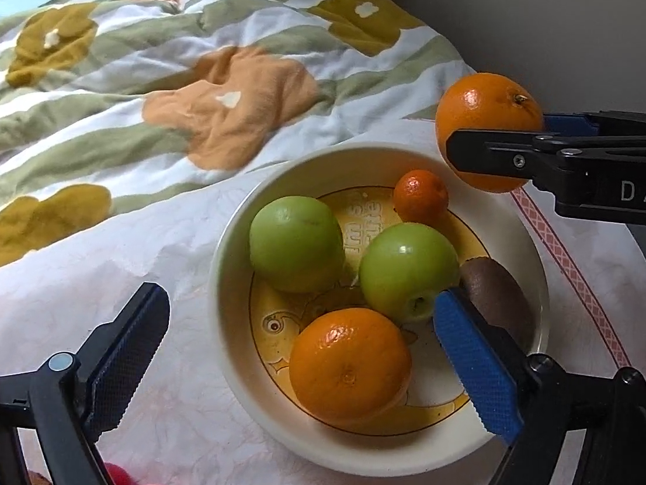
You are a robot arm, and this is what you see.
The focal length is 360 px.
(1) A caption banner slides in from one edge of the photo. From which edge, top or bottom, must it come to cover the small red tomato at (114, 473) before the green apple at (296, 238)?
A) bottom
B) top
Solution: A) bottom
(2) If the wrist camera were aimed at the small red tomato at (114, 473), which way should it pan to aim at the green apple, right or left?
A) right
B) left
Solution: A) right
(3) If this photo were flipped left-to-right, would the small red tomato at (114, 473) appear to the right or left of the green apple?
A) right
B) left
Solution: A) right
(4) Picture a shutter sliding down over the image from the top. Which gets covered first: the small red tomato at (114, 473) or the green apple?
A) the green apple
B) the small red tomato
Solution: A) the green apple
